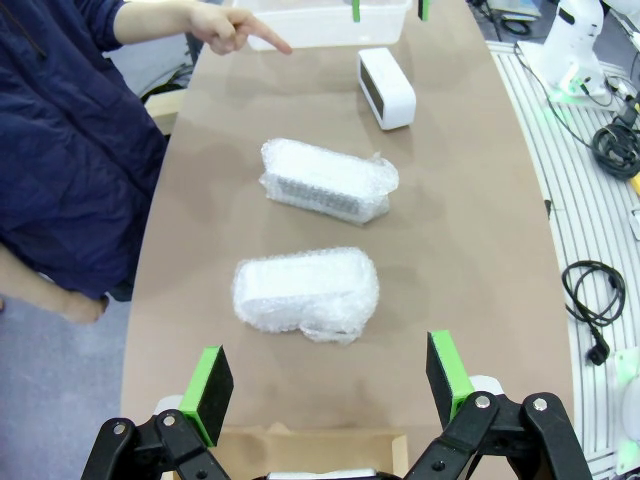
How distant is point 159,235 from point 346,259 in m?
0.295

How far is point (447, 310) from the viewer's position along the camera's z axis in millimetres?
428

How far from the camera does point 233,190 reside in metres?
0.520

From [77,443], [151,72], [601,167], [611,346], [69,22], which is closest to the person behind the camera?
[69,22]

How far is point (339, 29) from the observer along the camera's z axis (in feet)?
1.897

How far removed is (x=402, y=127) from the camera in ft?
1.772

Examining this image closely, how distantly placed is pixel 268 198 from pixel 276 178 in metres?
0.070

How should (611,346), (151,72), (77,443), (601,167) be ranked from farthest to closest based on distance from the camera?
(151,72)
(77,443)
(601,167)
(611,346)

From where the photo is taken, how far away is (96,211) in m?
0.493

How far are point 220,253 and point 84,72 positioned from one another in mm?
355

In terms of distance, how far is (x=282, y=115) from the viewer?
1.865 ft

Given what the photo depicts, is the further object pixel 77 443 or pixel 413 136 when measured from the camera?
pixel 77 443

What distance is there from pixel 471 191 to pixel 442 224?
2.88 inches

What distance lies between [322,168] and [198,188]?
21.3 centimetres

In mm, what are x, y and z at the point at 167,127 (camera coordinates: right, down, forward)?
(-731, -560, 1545)

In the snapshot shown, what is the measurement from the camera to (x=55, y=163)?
39.4cm

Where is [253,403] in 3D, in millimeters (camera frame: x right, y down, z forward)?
(-83, 189, 404)

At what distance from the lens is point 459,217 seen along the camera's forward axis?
1.556ft

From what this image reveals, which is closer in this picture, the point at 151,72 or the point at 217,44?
the point at 217,44

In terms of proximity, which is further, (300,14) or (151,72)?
(151,72)

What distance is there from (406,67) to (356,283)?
44.6cm

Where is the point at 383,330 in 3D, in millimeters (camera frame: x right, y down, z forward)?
(73, 102, 426)

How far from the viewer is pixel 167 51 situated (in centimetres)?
207.8
